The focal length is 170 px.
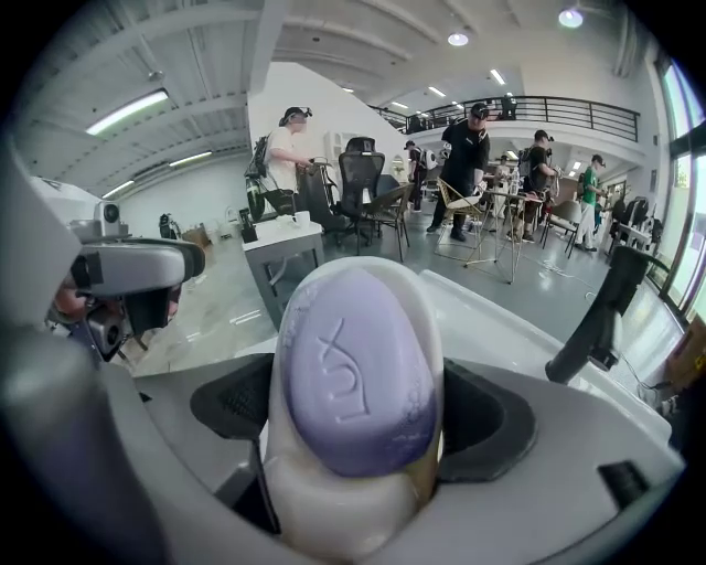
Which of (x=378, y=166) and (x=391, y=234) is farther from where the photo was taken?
(x=391, y=234)

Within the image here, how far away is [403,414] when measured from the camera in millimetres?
49

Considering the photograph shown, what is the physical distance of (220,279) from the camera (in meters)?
2.24

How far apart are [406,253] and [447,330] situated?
1.55 meters

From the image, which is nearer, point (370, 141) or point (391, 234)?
point (370, 141)

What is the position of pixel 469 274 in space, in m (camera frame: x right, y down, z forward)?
(0.964, -0.022, 1.243)

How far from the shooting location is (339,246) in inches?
77.90

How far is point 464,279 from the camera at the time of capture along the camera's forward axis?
118.3 centimetres

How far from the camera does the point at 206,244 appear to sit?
4.34 meters

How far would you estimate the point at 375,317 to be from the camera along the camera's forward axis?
0.206ft

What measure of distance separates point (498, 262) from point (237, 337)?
8.328 ft

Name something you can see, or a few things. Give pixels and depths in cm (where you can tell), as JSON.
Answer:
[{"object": "soap dish", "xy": [332, 491]}, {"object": "soap bar", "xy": [353, 370], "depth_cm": 5.8}]

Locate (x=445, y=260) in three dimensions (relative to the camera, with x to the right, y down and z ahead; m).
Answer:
(0.865, -0.151, 1.478)

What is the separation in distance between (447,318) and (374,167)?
177.0 centimetres

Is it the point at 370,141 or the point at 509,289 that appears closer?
the point at 509,289

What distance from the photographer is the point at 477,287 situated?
108.1cm

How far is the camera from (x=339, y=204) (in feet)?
5.76

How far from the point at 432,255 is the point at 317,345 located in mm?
1742
